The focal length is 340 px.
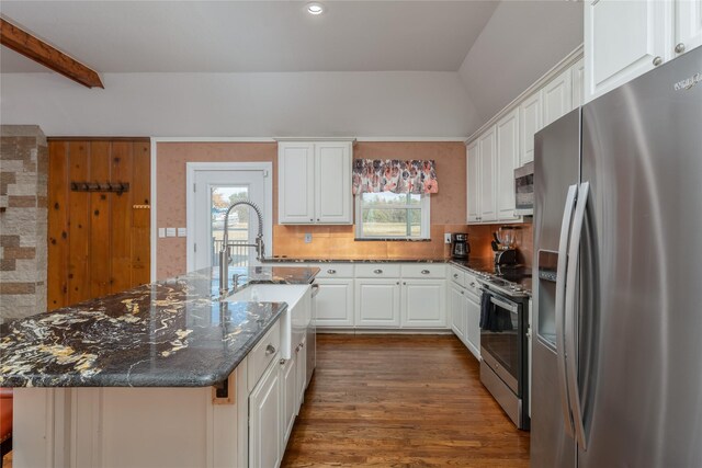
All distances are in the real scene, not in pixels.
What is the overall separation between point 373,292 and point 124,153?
364 centimetres

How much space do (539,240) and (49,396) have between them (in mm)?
1781

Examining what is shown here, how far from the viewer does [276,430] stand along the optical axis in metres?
1.56

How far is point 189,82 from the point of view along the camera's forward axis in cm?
398

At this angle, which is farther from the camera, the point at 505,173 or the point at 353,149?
the point at 353,149

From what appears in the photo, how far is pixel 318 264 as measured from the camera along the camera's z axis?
160 inches

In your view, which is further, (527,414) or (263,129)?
(263,129)

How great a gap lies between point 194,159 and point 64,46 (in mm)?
1614

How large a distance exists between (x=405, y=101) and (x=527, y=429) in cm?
350

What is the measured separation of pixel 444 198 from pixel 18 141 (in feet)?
17.6

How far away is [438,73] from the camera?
12.9 feet

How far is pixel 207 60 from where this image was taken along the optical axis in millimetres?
3611

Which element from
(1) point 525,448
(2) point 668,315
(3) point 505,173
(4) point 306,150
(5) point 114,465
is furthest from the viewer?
(4) point 306,150

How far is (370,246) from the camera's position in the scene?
15.0 ft

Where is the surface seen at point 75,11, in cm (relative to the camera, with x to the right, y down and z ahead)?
(-229, -185, 285)

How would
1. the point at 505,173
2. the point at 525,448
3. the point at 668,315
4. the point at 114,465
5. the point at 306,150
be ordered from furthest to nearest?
the point at 306,150
the point at 505,173
the point at 525,448
the point at 114,465
the point at 668,315

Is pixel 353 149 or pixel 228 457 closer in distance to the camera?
pixel 228 457

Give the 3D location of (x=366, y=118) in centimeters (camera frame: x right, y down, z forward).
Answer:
(20, -145, 430)

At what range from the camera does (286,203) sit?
421 cm

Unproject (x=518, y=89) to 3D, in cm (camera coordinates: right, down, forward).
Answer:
(161, -139, 329)

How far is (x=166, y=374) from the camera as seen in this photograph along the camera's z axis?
840mm

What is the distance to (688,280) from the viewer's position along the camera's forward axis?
790 millimetres

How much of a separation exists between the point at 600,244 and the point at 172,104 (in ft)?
15.0
